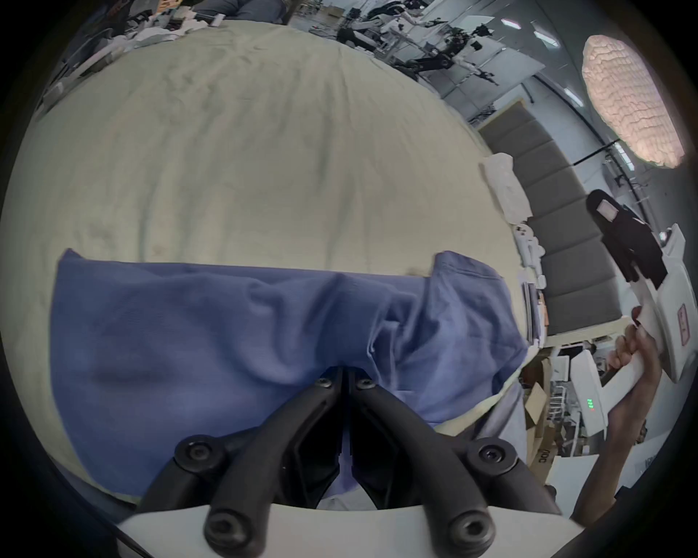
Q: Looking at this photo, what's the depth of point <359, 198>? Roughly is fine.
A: Approx. 180 mm.
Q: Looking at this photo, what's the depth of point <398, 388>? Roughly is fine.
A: Approx. 127 mm.
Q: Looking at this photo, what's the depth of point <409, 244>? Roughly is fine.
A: Approx. 198 mm.
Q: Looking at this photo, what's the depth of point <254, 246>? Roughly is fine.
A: Approx. 122 mm.
